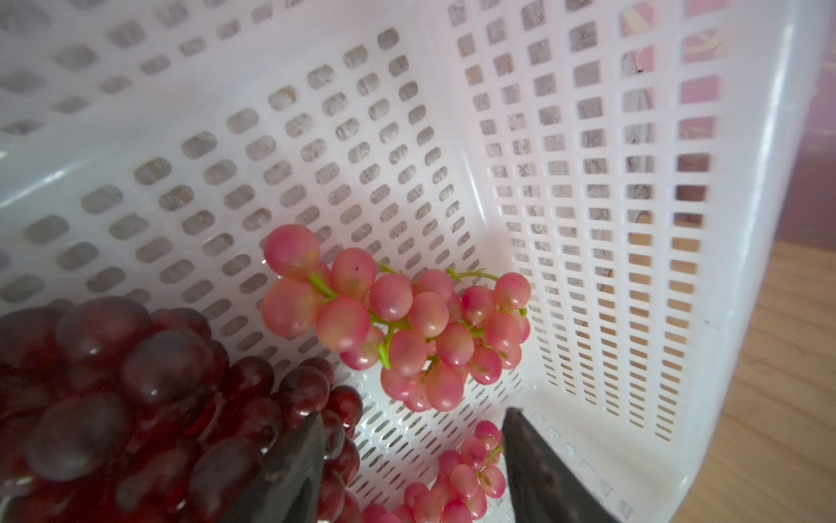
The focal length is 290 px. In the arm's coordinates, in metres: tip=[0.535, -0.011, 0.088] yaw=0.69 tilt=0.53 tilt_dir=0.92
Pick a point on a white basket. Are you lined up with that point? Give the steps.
White basket: pixel (196, 124)
Going straight down, the gripper lands at: (382, 373)
Offset right in the image ≈ -0.046 m
Offset up in the image ≈ 0.085 m
Image right, in the arm's axes = (cos(yaw), sin(yaw)) = (cos(0.69), sin(0.69)) = (0.771, 0.637)
Image up, in the arm's axes = (-sin(yaw), cos(yaw)) = (-0.637, 0.771)
Move = offset right · image right + offset up · image up = -0.046 · (0.771, 0.637) + 0.085 · (-0.637, 0.771) = (-0.090, 0.036) m
New position = tip + move = (0.535, -0.011) + (-0.090, 0.036) = (0.445, 0.025) m
Distance to move = √((-0.090)² + 0.036²) = 0.097 m
Lined up (within 0.02 m)? 0.097 ≥ 0.02, so no
